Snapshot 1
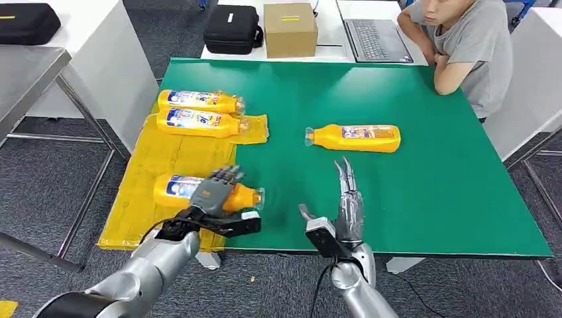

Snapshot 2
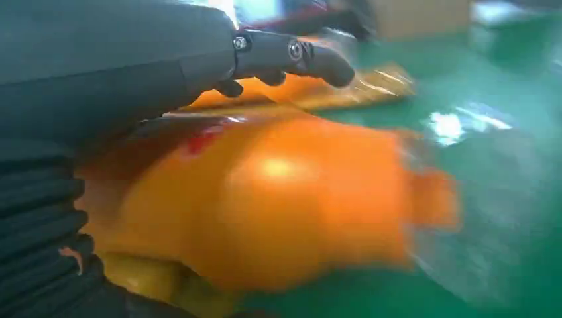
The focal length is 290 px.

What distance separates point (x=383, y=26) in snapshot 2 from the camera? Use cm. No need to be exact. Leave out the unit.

66

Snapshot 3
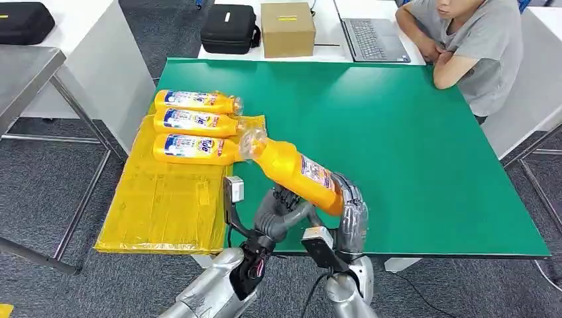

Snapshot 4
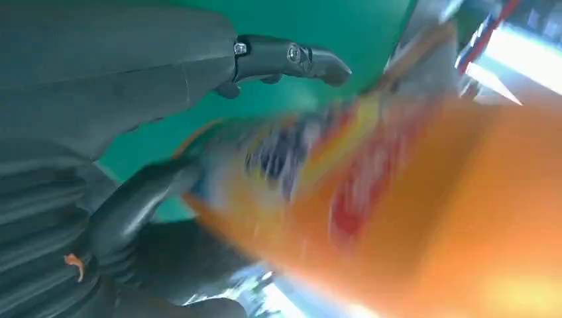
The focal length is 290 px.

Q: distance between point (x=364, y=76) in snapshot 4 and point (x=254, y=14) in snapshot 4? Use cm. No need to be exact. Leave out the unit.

50

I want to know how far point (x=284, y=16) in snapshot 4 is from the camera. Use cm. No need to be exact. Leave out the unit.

38

